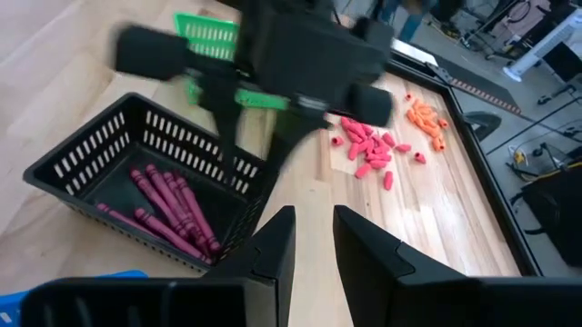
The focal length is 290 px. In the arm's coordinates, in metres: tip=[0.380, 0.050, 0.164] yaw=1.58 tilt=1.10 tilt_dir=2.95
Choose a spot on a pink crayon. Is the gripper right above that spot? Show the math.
Pink crayon: pixel (213, 243)
Going straight down, the gripper lands at: (223, 319)
Error right in the picture: about -0.018 m
Error up in the picture: about 0.059 m
Picture right, in the arm's axes = (cos(yaw), sin(yaw)) = (cos(1.58), sin(1.58)) = (-0.009, 1.000)
Picture up, in the arm's axes = (-sin(yaw), cos(yaw)) = (-1.000, -0.009)
Move = error right * picture right + error up * picture up = -0.018 * (-0.009, 1.000) + 0.059 * (-1.000, -0.009) = (-0.059, -0.019) m
Goal = tip + move = (0.380, 0.050) + (-0.059, -0.019) = (0.321, 0.031) m
Distance to move = sqrt((-0.059)^2 + (-0.019)^2) = 0.062 m
Lined up (within 0.02 m)? 0.062 >= 0.02, so no
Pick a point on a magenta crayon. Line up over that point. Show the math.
Magenta crayon: pixel (144, 185)
Going straight down, the gripper lands at: (223, 319)
Error right in the picture: about -0.090 m
Error up in the picture: about 0.102 m
Picture right, in the arm's axes = (cos(yaw), sin(yaw)) = (cos(1.58), sin(1.58)) = (-0.009, 1.000)
Picture up, in the arm's axes = (-sin(yaw), cos(yaw)) = (-1.000, -0.009)
Move = error right * picture right + error up * picture up = -0.090 * (-0.009, 1.000) + 0.102 * (-1.000, -0.009) = (-0.101, -0.091) m
Goal = tip + move = (0.380, 0.050) + (-0.101, -0.091) = (0.279, -0.041) m
Distance to move = sqrt((-0.101)^2 + (-0.091)^2) = 0.136 m
Lined up before moving (within 0.02 m)? 0.136 >= 0.02, so no
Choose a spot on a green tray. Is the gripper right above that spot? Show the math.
Green tray: pixel (211, 33)
Going straight down, the gripper lands at: (223, 319)
Error right in the picture: about -0.077 m
Error up in the picture: about 0.336 m
Picture right, in the arm's axes = (cos(yaw), sin(yaw)) = (cos(1.58), sin(1.58)) = (-0.009, 1.000)
Picture up, in the arm's axes = (-sin(yaw), cos(yaw)) = (-1.000, -0.009)
Move = error right * picture right + error up * picture up = -0.077 * (-0.009, 1.000) + 0.336 * (-1.000, -0.009) = (-0.335, -0.080) m
Goal = tip + move = (0.380, 0.050) + (-0.335, -0.080) = (0.045, -0.030) m
Distance to move = sqrt((-0.335)^2 + (-0.080)^2) = 0.344 m
Lined up (within 0.02 m)? 0.344 >= 0.02, so no
